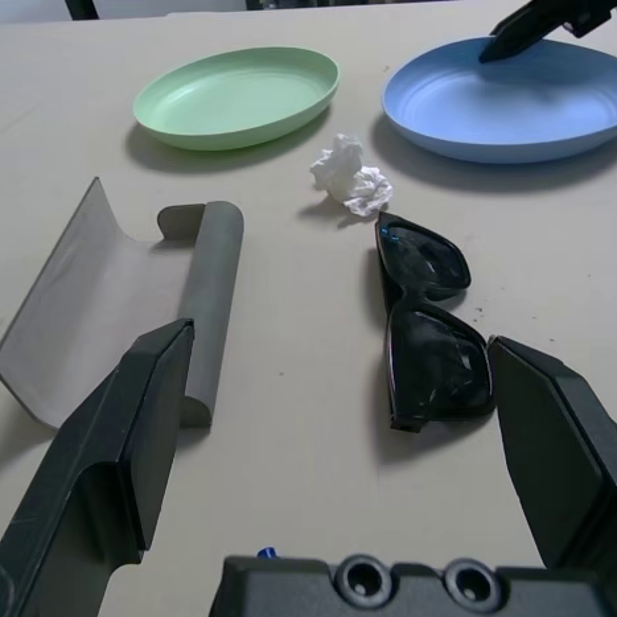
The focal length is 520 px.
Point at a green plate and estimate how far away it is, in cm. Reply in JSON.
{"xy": [243, 98], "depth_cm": 50.2}
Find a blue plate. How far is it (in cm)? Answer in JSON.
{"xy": [551, 102], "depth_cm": 42.4}
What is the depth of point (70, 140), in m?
0.510
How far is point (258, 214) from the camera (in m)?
0.376
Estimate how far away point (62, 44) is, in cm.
74.1
